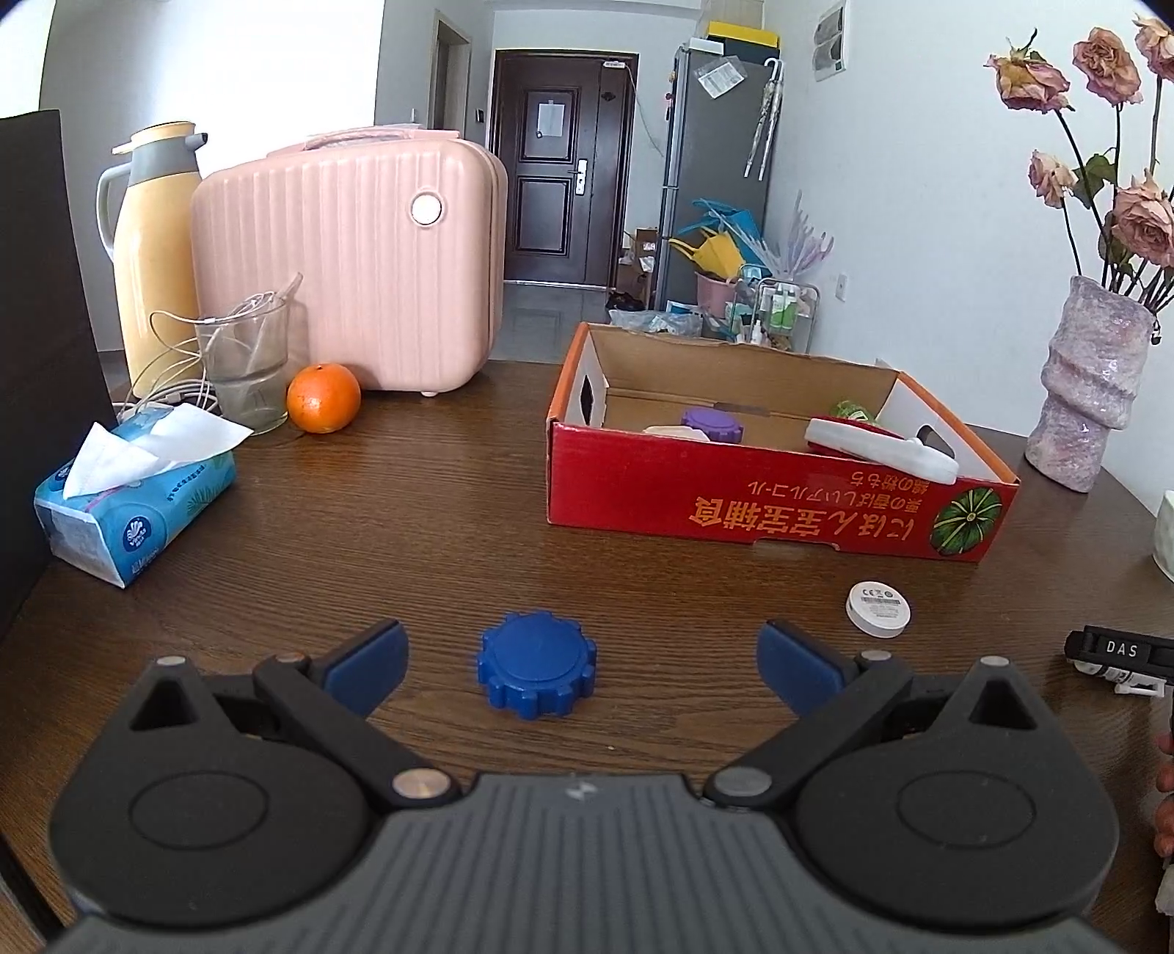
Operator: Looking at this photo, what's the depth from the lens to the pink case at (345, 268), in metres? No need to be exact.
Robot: About 0.41 metres.
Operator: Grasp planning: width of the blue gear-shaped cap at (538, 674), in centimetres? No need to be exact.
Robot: About 5 centimetres.
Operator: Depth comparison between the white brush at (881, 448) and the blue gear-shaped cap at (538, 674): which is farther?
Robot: The white brush.
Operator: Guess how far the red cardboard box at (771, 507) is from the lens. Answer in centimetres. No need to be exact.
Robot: About 32 centimetres.
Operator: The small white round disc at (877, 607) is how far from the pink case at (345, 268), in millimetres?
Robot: About 474 millimetres.
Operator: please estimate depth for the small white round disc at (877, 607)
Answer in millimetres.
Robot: About 279 millimetres.
